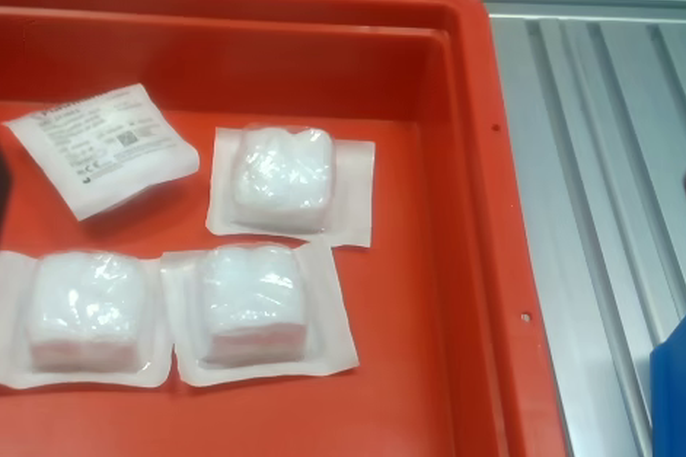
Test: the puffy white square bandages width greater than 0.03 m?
yes
